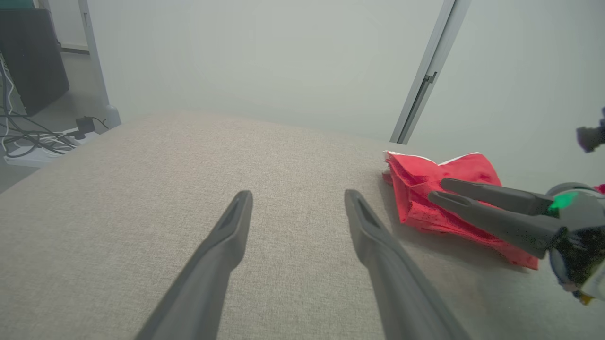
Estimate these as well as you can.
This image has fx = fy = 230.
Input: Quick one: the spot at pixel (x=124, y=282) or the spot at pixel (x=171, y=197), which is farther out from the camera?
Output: the spot at pixel (x=171, y=197)
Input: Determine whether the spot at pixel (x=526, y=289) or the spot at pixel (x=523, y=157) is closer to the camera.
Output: the spot at pixel (x=526, y=289)
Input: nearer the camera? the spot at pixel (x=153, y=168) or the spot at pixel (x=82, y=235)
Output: the spot at pixel (x=82, y=235)
